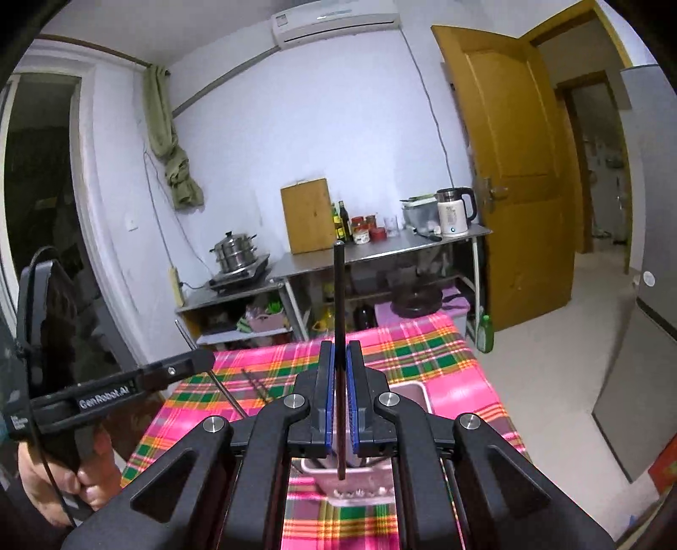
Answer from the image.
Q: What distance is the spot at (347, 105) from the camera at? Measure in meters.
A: around 1.37 metres
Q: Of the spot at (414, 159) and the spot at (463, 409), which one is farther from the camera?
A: the spot at (414, 159)
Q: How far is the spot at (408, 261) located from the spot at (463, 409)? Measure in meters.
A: around 1.33 metres
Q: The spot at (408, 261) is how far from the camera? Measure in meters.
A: around 1.61 metres
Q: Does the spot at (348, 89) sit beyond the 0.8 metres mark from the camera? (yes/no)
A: yes
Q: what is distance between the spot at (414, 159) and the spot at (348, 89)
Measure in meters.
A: around 0.63 metres
